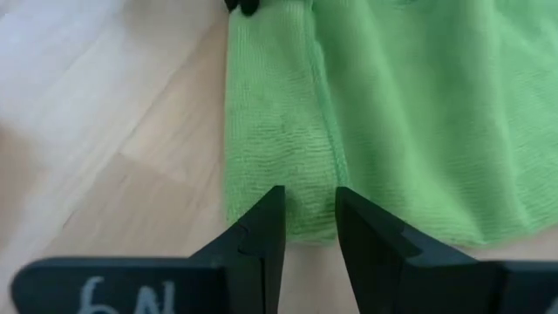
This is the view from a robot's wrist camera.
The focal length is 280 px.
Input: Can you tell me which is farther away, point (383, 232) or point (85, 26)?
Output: Point (85, 26).
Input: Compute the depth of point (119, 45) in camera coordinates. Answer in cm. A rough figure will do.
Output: Approximately 13cm.
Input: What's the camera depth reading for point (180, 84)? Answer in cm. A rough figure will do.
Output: Approximately 13cm.
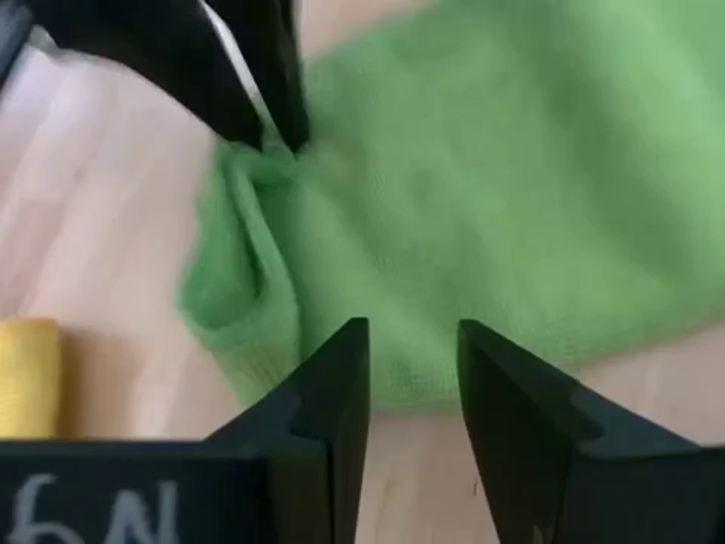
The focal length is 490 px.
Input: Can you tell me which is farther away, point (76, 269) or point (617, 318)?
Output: Point (76, 269).
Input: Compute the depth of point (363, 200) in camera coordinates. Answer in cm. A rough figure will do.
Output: Approximately 17cm.
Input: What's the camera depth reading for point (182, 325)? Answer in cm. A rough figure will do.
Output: Approximately 18cm.
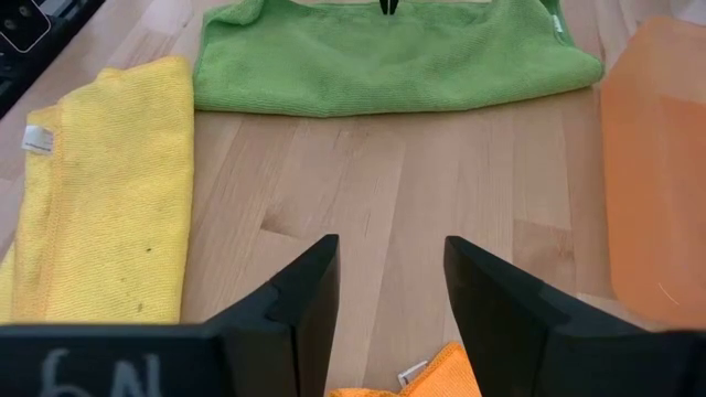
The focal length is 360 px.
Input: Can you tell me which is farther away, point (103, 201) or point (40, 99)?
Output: Point (40, 99).
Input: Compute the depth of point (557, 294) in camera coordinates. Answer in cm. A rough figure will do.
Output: Approximately 7cm.
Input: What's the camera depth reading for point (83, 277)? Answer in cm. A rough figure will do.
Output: Approximately 22cm.
